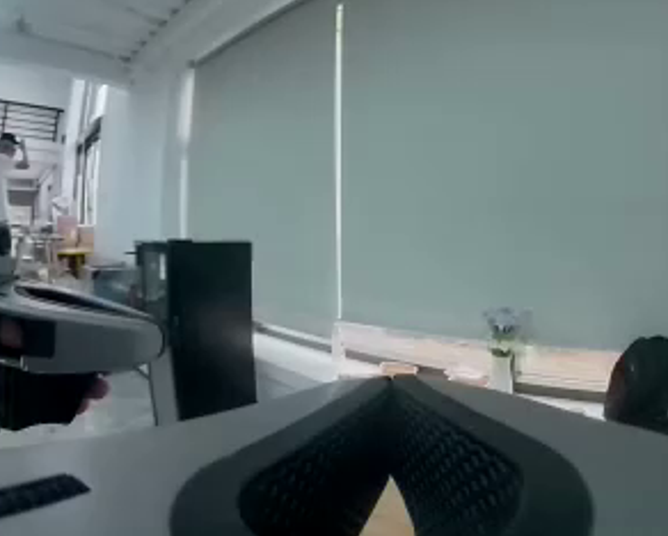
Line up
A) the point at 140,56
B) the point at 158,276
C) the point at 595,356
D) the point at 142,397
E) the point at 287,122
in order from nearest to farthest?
the point at 595,356, the point at 158,276, the point at 287,122, the point at 142,397, the point at 140,56

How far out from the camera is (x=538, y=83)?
1030 mm

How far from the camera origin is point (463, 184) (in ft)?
4.272

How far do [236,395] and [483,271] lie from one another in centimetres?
125.0

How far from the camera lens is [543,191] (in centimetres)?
109.8

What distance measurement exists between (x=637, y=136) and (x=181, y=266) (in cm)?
179.2

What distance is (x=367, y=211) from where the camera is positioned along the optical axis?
1637 mm

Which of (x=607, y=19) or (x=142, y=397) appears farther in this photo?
(x=142, y=397)

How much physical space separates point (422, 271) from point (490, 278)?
30.9 cm

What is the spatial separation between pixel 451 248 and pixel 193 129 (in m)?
2.424

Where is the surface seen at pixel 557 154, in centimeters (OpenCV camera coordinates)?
(80.9, -39.6, 104.2)

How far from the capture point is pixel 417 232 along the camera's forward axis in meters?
1.474

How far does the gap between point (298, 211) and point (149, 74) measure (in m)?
2.577

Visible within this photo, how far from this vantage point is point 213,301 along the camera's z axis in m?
1.517

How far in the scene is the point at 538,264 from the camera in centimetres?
115.2

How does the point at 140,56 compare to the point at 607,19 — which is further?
the point at 140,56

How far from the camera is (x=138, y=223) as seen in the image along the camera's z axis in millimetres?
3258

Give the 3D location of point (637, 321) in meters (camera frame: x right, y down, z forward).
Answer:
(1.036, 0.235, 0.938)

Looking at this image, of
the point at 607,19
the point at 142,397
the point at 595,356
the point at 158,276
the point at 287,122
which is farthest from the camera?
the point at 142,397

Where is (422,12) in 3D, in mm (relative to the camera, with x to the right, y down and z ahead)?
(377, -1184, 1296)

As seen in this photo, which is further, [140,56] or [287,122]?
[140,56]

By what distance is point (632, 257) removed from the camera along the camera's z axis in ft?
3.033

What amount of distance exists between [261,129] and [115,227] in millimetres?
2678
